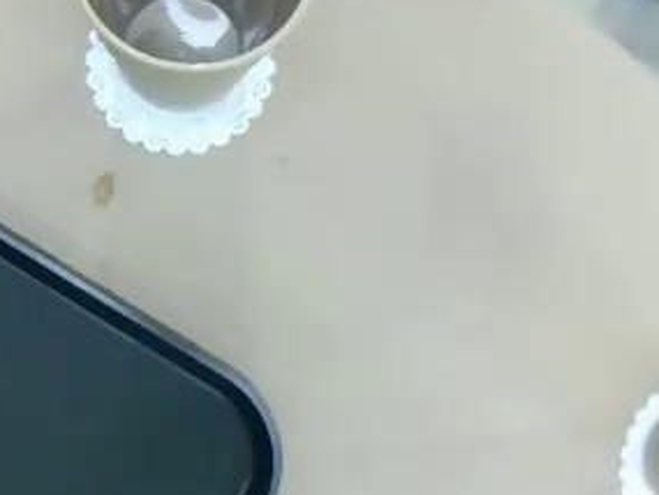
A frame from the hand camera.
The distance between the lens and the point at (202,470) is 0.42 m.
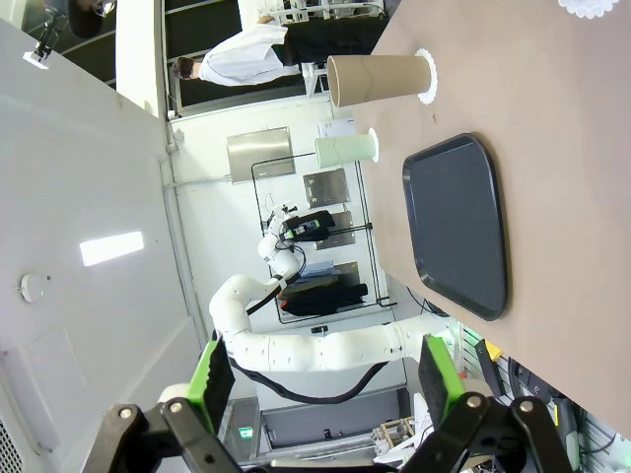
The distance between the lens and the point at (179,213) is 4.20 m.
